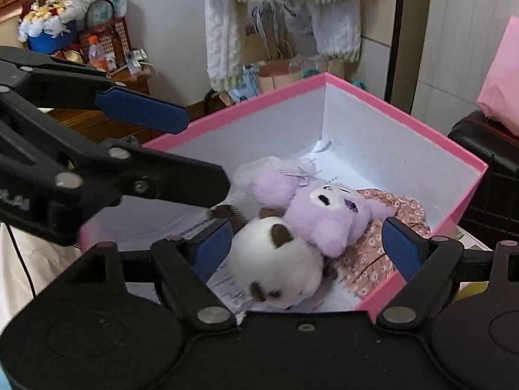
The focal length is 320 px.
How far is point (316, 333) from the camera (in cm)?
5.2
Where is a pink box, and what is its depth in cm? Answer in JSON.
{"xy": [372, 144], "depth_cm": 33.6}
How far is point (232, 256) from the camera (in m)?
0.233
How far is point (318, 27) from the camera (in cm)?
113.0
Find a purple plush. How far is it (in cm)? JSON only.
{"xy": [330, 215], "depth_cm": 22.3}
